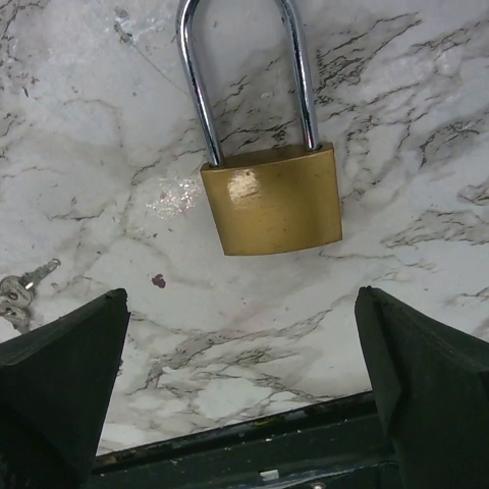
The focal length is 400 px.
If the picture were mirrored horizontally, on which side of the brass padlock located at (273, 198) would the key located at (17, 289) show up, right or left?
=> right
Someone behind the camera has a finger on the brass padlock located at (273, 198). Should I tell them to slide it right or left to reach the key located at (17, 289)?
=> left
